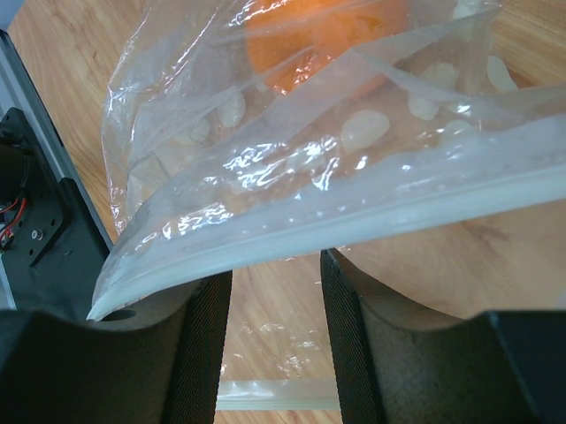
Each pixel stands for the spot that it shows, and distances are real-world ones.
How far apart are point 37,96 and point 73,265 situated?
0.771 feet

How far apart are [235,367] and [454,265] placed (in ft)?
0.467

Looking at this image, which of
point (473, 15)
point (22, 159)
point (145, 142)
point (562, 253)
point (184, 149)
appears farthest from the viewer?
point (22, 159)

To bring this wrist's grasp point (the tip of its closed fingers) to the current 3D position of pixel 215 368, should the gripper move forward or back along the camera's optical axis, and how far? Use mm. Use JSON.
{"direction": "back", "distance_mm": 45}

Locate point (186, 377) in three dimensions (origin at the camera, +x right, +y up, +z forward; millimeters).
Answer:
(-20, -36, 72)

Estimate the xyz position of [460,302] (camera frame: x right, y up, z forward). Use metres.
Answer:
(0.088, -0.045, 0.165)

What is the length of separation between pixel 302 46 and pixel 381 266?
0.131 metres

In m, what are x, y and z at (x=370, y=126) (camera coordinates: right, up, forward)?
(0.050, 0.046, 0.189)

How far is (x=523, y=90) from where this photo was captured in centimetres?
16.7

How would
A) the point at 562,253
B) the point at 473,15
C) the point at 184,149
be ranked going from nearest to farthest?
the point at 562,253
the point at 473,15
the point at 184,149

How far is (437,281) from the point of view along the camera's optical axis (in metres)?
0.171

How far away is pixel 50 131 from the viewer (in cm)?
37.5

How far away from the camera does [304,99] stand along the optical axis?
0.660 ft

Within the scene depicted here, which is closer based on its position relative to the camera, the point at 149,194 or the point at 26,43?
the point at 149,194

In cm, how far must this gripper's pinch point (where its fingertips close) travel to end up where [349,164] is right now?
7.4

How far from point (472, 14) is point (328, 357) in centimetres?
20.1

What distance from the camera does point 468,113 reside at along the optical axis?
0.172m

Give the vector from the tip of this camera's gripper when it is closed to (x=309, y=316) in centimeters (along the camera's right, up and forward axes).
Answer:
(1.9, -4.1, 4.9)

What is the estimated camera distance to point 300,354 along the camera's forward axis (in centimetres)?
19.7

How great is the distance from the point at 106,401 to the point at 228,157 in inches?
7.11

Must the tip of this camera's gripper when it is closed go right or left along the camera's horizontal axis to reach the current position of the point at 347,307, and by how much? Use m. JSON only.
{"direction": "right", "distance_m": 0.019}

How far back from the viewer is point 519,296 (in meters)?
0.154

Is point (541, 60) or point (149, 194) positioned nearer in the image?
point (541, 60)

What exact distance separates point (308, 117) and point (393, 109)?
47 mm

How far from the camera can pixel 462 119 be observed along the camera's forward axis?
0.569 ft

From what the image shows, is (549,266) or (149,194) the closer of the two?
(549,266)

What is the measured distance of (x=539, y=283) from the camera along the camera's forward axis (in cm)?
15.2
